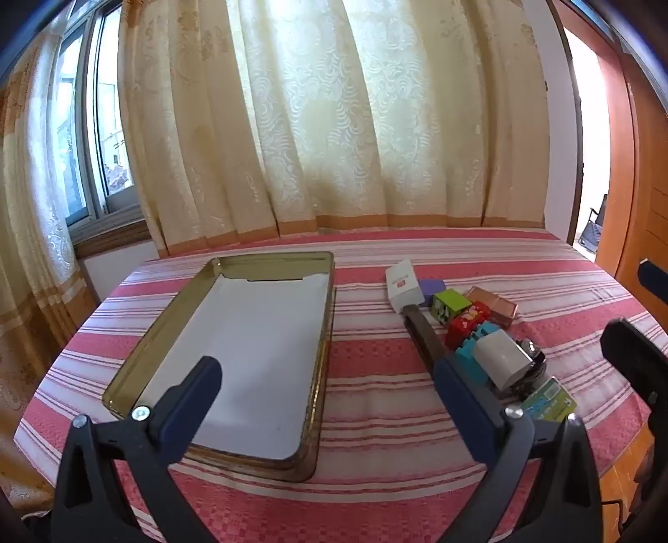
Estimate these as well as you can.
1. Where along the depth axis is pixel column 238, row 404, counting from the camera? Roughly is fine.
20 cm
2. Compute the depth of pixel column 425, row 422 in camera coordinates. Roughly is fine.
18 cm
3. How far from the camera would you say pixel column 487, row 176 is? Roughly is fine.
49 cm
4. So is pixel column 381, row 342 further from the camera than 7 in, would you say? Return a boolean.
True
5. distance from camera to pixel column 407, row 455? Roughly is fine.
16 cm
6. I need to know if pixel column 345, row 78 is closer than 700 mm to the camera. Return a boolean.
True
